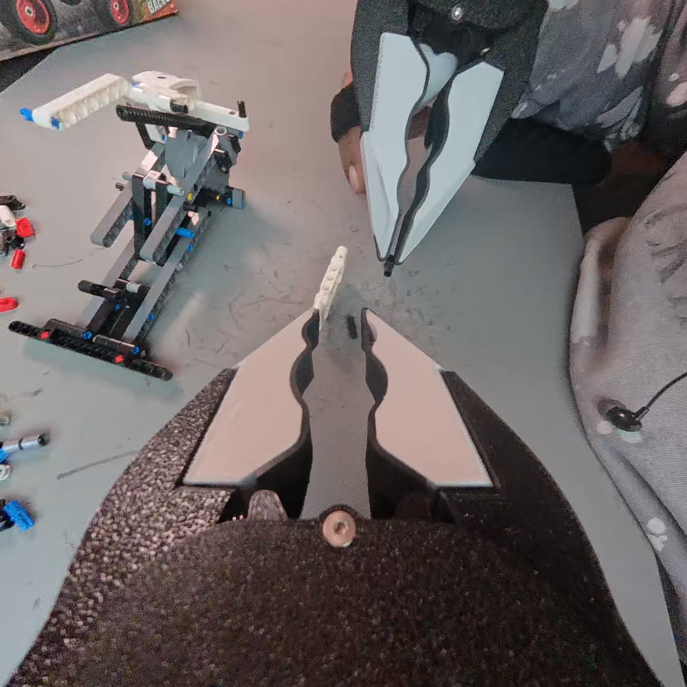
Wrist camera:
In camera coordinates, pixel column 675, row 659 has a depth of 14 centimeters.
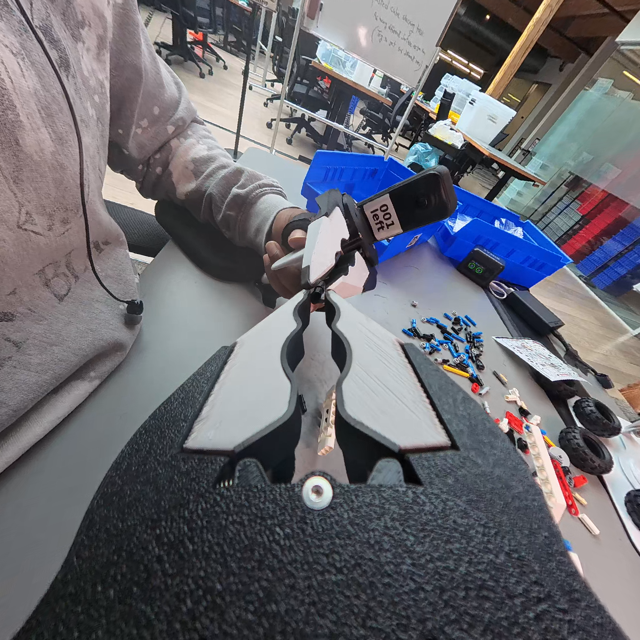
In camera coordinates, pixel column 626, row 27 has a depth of 413 centimeters.
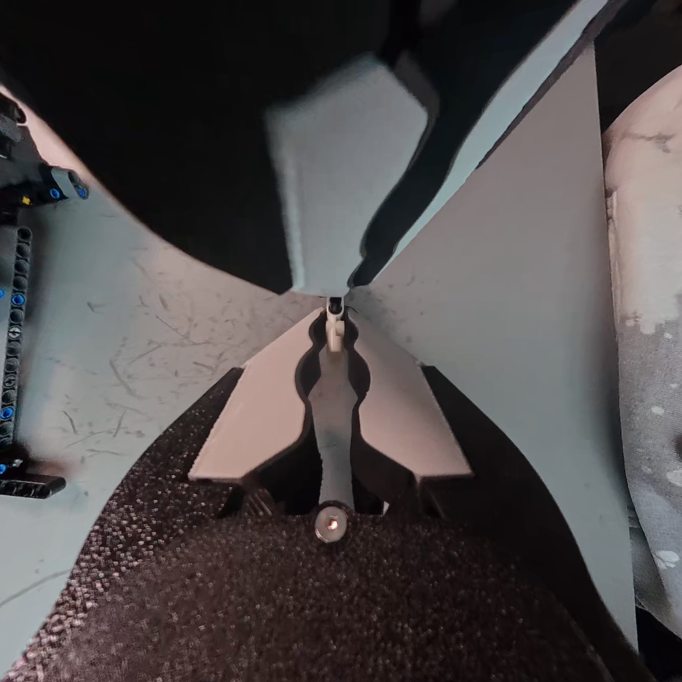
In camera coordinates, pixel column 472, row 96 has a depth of 5 centimeters.
